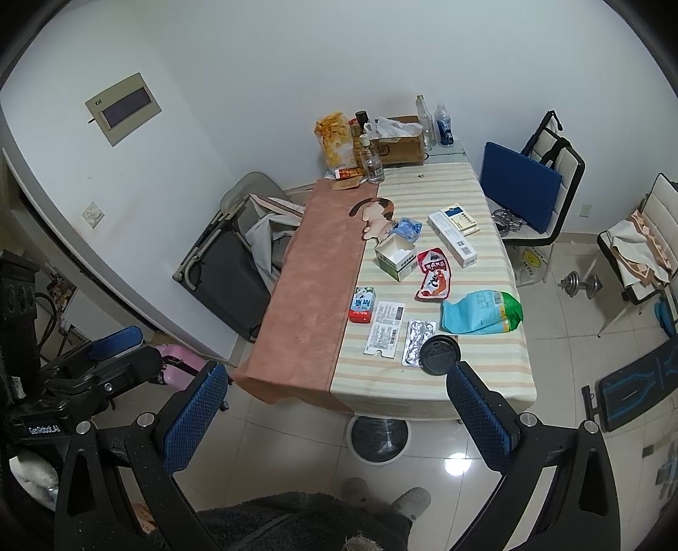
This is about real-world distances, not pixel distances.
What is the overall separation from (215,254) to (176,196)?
402 millimetres

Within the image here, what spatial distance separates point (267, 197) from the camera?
1506 mm

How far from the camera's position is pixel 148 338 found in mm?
1957

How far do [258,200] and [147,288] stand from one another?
812 millimetres

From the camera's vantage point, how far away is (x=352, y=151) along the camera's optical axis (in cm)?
108.4

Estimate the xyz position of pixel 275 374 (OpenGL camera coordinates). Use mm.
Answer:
(-161, -226, -638)

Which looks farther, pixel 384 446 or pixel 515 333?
pixel 384 446

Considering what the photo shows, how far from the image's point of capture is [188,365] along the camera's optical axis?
1.195m

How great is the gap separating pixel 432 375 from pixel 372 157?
0.835m

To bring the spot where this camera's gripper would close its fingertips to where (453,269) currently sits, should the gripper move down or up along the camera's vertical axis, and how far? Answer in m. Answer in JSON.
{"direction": "up", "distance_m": 0.085}

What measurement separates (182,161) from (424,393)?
60.92 inches

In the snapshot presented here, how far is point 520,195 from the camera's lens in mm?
968

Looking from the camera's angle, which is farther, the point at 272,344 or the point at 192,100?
the point at 192,100

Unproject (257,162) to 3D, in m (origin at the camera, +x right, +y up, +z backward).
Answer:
(-0.496, 0.770, -1.437)

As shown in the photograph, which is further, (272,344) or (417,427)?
(417,427)

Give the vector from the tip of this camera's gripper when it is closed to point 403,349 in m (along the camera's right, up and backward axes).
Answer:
(0.150, -0.105, -0.446)

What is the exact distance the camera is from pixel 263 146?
1330mm

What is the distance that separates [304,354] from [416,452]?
782 mm

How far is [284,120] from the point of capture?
3.841 ft

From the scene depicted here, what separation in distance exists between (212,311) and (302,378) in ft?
3.357

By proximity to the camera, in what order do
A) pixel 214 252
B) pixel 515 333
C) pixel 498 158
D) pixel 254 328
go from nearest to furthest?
pixel 515 333
pixel 498 158
pixel 214 252
pixel 254 328

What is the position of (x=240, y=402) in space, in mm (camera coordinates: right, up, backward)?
(-581, -691, -1389)

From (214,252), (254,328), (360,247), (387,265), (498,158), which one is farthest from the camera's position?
(254,328)

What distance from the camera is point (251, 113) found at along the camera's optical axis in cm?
114.6

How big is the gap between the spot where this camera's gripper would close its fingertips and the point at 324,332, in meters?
0.548

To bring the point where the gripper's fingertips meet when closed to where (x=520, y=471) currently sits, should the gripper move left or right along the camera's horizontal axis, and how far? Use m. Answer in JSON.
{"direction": "right", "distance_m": 0.050}

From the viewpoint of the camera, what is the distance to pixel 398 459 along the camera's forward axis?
96.7 centimetres
